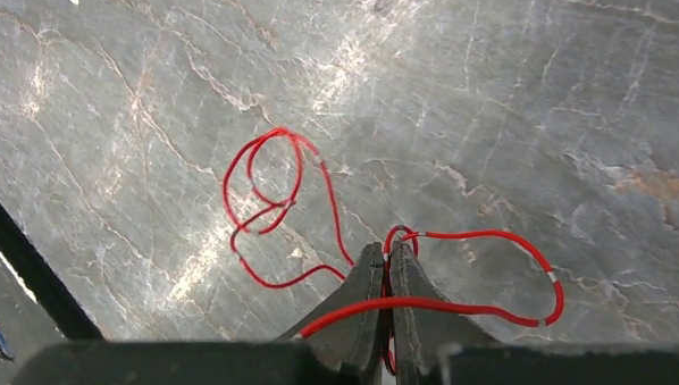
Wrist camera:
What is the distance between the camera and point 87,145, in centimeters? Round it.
26 cm.
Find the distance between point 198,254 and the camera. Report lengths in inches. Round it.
9 in.
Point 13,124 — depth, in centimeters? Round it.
29 cm.
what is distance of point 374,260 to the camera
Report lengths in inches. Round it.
5 in.
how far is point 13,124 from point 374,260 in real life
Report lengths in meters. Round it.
0.26 m.
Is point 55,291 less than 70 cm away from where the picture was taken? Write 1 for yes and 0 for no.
1
